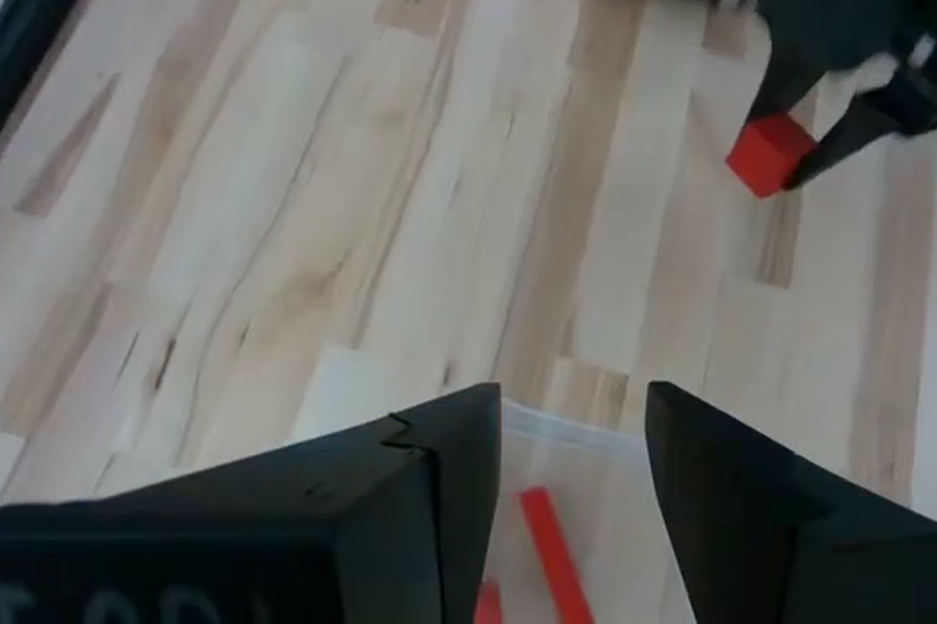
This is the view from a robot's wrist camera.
**Question:** pointing at the block near (774, 143): required horizontal and vertical move
Measure in inches. No need to be exact.
**Answer:** Right 5 inches / up 1 inch.

**Question:** In a straight line, how far is the red bar near (541, 518) from the fingertips (inches)? No need to be exact.
**Answer:** ~9 inches.

**Question:** From the tips of the fingers, how far forward along the approach axis is the block near (774, 143) (inches)? No need to be exact.
**Answer:** ~9 inches.

